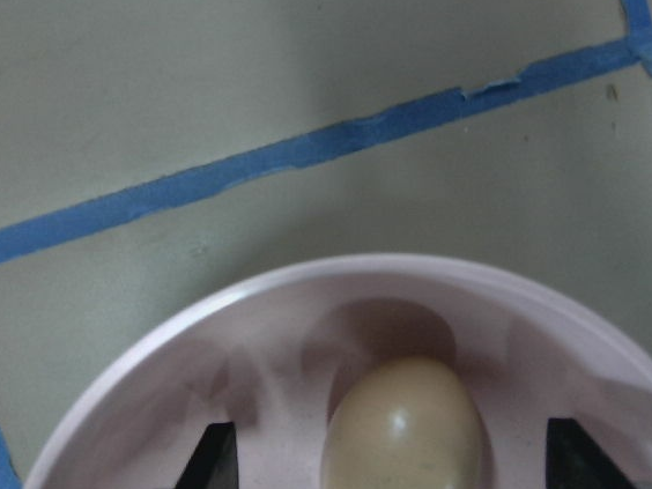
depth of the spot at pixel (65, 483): 15.4 centimetres.
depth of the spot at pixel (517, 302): 16.5 centimetres.
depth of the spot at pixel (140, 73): 16.4 centimetres.
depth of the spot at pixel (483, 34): 16.6 centimetres.
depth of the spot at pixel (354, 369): 16.7 centimetres.
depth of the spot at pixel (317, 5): 16.4 centimetres.
